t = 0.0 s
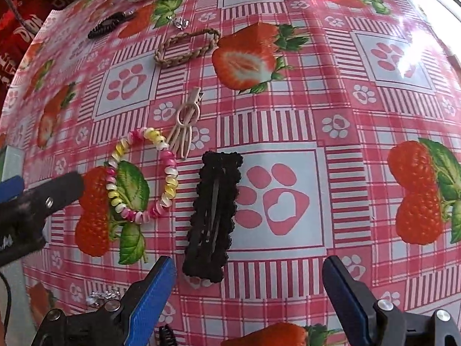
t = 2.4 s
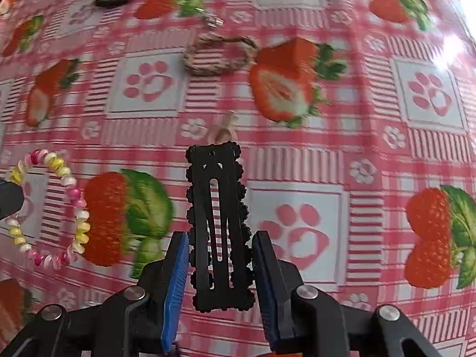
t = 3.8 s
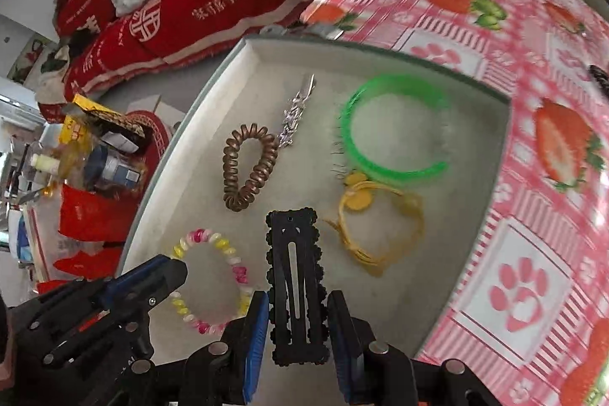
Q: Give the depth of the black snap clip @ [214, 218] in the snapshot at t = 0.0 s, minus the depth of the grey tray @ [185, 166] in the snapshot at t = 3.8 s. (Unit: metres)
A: -0.059 m
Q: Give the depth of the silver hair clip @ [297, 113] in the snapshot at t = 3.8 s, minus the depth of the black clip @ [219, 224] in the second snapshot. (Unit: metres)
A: 0.036 m
